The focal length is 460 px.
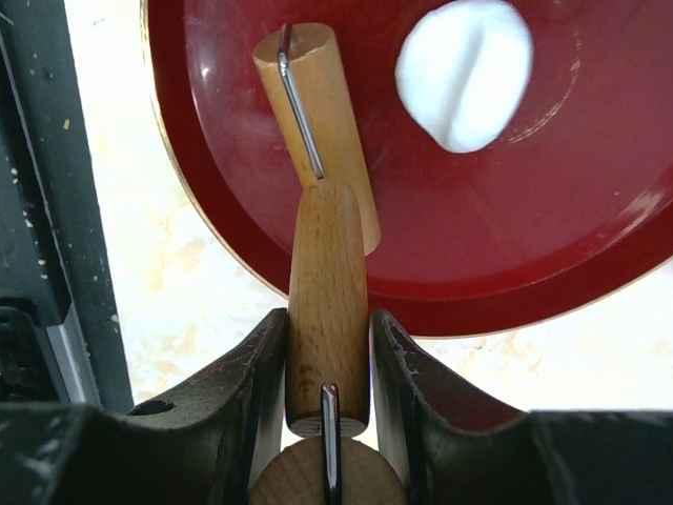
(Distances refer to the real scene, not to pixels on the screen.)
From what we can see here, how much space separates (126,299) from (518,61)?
243mm

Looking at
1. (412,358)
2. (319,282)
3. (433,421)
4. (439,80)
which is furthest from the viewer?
(439,80)

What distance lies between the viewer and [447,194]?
24.8 cm

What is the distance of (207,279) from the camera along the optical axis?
0.879 ft

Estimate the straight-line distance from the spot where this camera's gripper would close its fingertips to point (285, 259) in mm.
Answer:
109

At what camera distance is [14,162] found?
21.5 cm

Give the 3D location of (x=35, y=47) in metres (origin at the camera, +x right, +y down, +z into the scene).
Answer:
(-0.130, -0.088, 0.196)

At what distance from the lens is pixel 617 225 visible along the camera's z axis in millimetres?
269

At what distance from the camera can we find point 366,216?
0.614 ft

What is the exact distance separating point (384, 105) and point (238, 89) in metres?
0.07

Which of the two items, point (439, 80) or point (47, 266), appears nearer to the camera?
point (439, 80)

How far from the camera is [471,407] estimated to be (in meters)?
0.07

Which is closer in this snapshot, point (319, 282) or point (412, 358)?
point (412, 358)

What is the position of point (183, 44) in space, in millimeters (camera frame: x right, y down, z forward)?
(-63, -86, 188)

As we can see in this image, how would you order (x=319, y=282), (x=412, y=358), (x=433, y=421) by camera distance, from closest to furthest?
(x=433, y=421) < (x=412, y=358) < (x=319, y=282)

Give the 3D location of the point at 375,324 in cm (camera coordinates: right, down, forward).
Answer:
(1.1, 2.0, 12.8)

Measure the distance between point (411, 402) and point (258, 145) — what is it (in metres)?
0.17

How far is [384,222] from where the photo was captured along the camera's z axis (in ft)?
0.84

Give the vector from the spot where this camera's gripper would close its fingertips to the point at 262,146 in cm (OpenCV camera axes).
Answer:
(-3.4, -7.3, 7.2)

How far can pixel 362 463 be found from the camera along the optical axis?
9.4 cm

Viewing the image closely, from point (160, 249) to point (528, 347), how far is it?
26.7cm

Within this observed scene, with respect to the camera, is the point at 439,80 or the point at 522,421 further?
the point at 439,80

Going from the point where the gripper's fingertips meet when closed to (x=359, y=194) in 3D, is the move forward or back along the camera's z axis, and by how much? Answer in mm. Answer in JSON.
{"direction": "forward", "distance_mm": 30}

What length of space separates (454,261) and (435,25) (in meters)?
0.14

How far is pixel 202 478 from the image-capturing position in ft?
0.18

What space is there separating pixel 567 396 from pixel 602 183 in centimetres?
21.4

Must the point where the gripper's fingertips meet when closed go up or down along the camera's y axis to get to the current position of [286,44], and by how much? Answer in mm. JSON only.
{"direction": "up", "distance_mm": 91}
